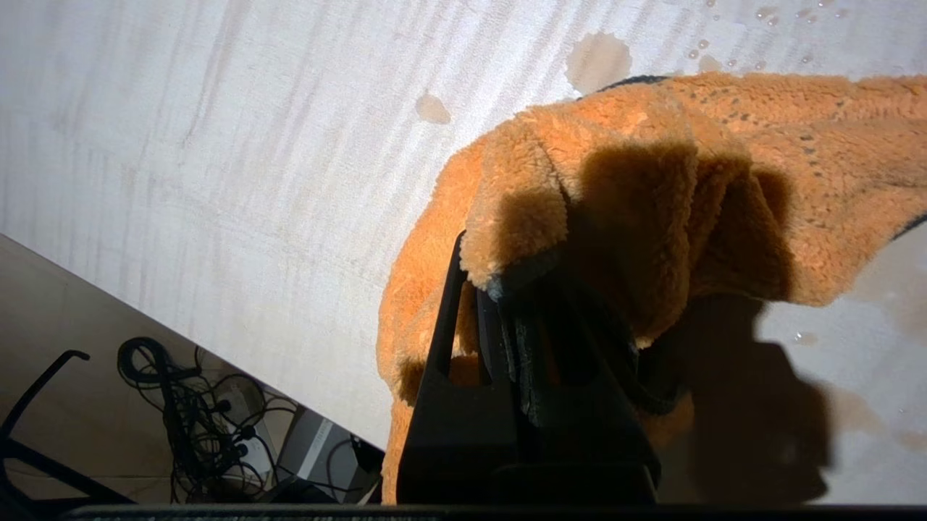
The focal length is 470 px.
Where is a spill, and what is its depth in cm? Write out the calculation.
Position in the image: (600, 56)
Opposite edges: (566, 74), (627, 47)
Apparent span = sqrt((627 - 566)^2 + (74 - 47)^2) = 67 px
Real span: about 2.2 cm
Depth = focal length * real span / apparent span = 470 * 2.2 / 67 = 15.4 cm
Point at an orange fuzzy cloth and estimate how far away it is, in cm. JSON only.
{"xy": [710, 183], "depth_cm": 11.7}
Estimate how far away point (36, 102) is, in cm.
24.3
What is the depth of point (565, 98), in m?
0.165
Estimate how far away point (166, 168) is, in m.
0.222
